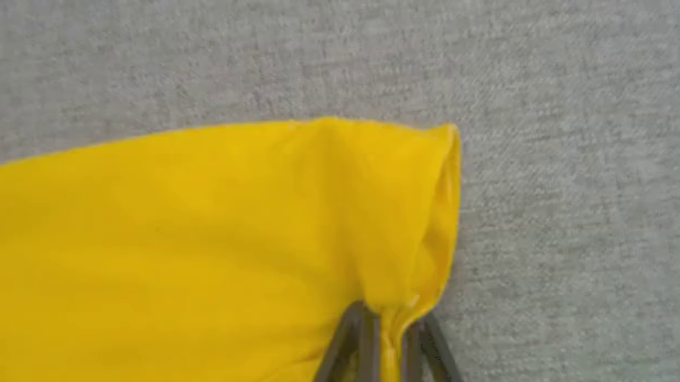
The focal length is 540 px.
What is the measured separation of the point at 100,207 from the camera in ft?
0.350

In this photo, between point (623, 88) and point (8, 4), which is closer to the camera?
point (623, 88)

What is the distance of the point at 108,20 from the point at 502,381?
4.10 inches

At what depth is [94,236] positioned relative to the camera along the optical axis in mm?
106

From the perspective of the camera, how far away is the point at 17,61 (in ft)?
0.390

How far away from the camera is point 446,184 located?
9.5 cm

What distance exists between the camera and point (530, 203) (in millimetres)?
94

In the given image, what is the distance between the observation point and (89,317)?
10.3 centimetres

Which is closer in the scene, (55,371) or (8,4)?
(55,371)

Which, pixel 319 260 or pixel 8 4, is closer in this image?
pixel 319 260

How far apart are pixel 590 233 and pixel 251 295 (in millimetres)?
61

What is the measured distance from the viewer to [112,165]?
0.353 feet

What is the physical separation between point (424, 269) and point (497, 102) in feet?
0.109

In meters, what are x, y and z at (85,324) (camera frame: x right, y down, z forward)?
(-0.048, 0.025, 0.103)

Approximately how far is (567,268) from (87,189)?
0.295 feet

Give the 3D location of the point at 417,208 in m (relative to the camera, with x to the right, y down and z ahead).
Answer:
(0.014, 0.003, 0.096)

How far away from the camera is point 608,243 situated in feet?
0.297

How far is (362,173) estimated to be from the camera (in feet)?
0.324

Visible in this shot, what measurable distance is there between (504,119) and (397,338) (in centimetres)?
4.4

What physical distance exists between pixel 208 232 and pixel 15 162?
42 mm

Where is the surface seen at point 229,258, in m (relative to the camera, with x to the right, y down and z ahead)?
(-0.020, 0.013, 0.102)
